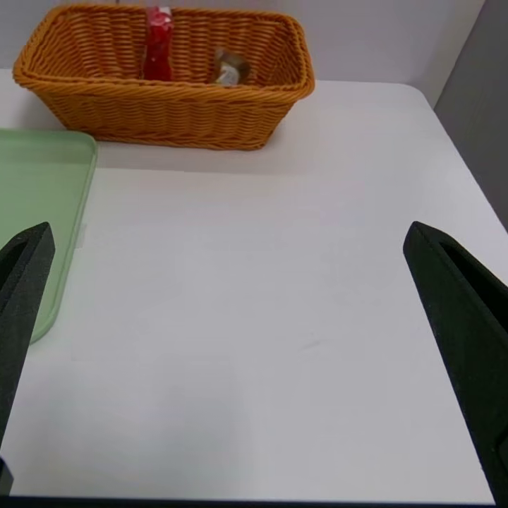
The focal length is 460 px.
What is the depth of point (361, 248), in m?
0.407
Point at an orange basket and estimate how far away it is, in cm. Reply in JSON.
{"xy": [79, 62], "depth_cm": 55.6}
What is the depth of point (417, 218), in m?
0.434
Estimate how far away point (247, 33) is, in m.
0.549
